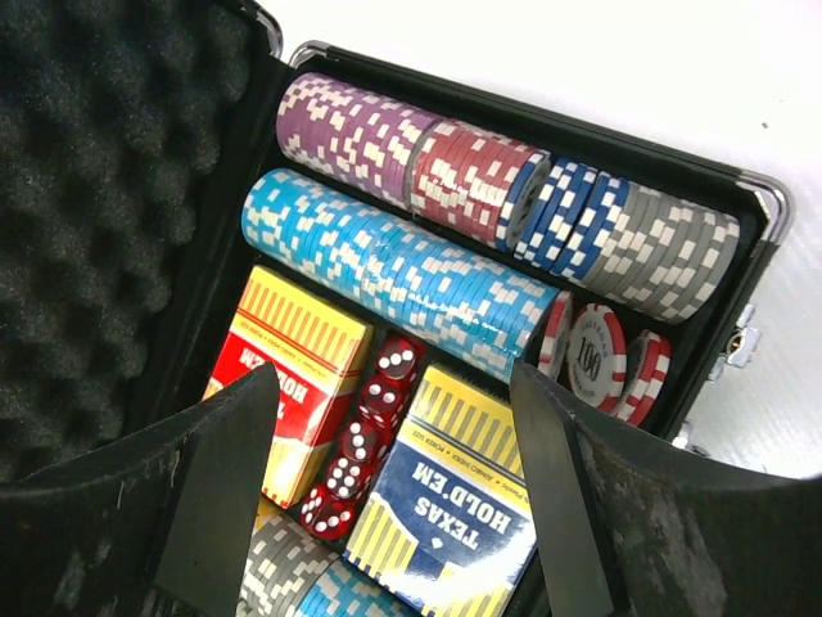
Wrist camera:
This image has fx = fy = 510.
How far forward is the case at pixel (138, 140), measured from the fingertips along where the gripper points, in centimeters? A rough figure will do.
10 centimeters.
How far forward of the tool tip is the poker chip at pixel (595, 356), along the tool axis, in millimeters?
16 millimeters.
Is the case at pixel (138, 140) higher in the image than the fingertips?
Yes.
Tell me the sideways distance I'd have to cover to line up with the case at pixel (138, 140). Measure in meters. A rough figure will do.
0.10 meters left.
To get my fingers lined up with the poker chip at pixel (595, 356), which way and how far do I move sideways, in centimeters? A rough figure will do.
7 centimeters right.
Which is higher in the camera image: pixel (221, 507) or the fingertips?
The fingertips.
